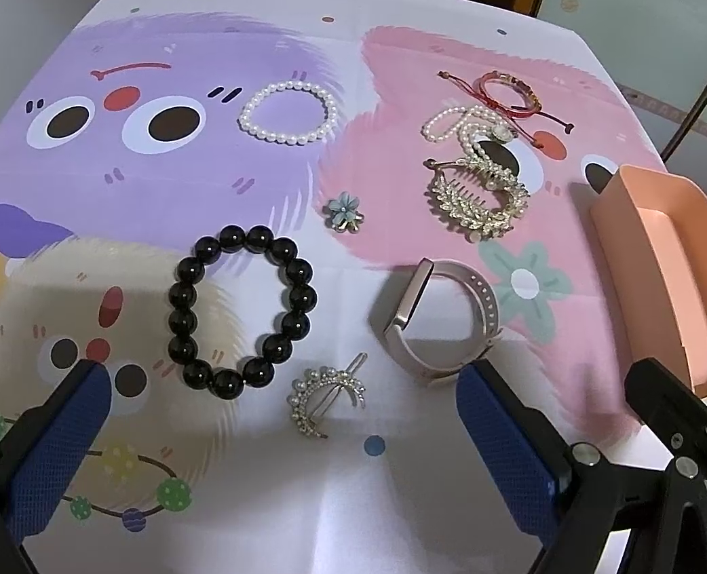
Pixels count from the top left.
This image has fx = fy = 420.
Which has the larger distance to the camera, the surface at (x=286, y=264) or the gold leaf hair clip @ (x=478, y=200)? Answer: gold leaf hair clip @ (x=478, y=200)
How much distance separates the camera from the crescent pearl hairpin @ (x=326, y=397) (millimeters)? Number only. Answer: 205
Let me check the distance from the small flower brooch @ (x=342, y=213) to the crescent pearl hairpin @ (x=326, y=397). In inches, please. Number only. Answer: 4.2
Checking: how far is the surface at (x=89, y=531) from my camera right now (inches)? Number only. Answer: 6.0
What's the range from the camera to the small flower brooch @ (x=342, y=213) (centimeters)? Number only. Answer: 24.5
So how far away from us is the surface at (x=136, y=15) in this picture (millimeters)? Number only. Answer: 351
